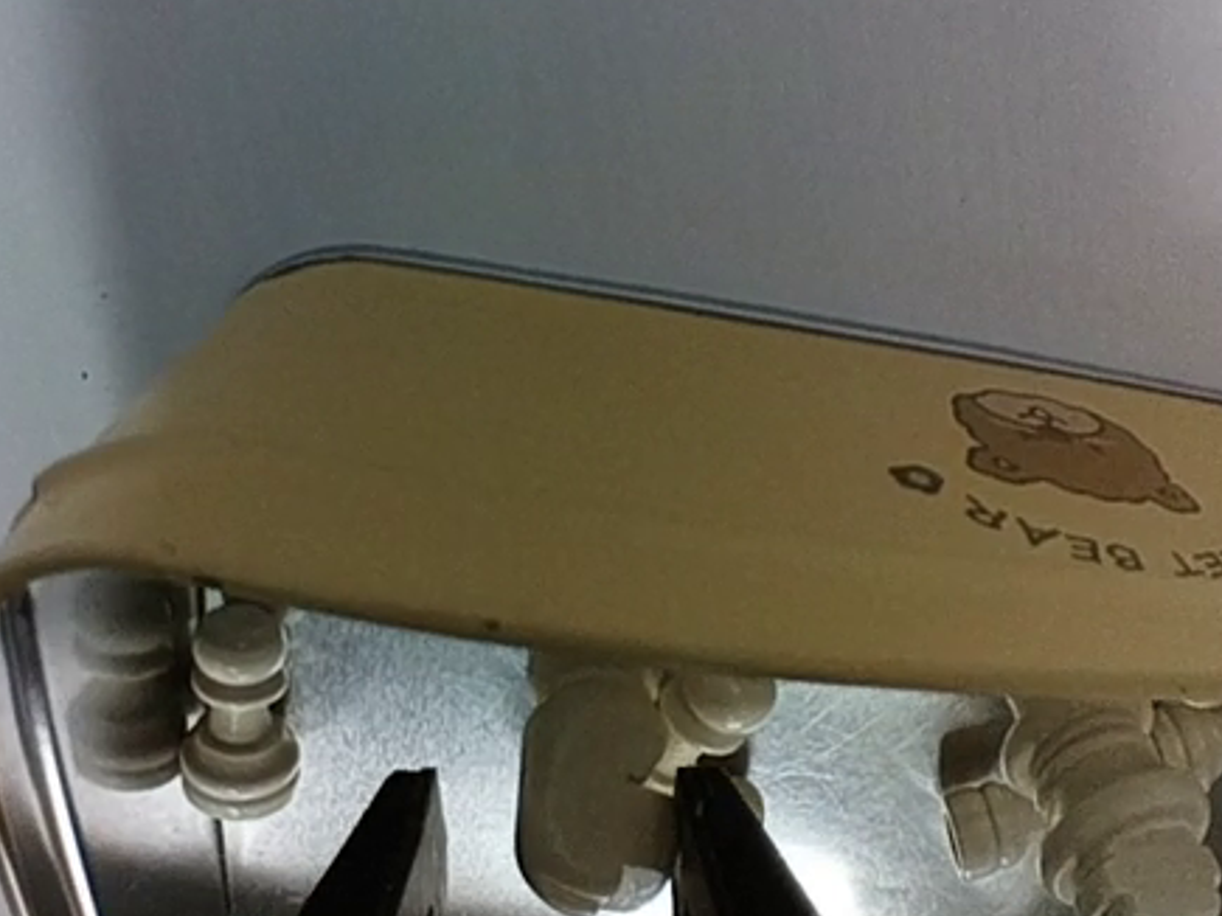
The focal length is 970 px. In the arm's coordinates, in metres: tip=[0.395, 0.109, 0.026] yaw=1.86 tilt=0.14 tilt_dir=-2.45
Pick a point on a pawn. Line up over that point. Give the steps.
Pawn: pixel (240, 712)
Where the gripper would land: (557, 811)
Offset right in the picture ≈ -0.040 m
Offset up in the picture ≈ -0.001 m
Picture right, in the arm's axes = (cos(yaw), sin(yaw)) = (cos(1.86), sin(1.86)) = (-0.285, 0.958)
Picture up, in the arm's axes = (-sin(yaw), cos(yaw)) = (-0.958, -0.285)
Move = offset right × picture right + offset up × picture up = -0.040 × (-0.285, 0.958) + (-0.001) × (-0.958, -0.285) = (0.012, -0.038) m
Target = tip + move = (0.395, 0.109) + (0.012, -0.038) = (0.407, 0.071) m
Length of the move = √(0.012² + (-0.038)²) = 0.040 m
Lined up already (within 0.02 m)? 0.040 ≥ 0.02, so no
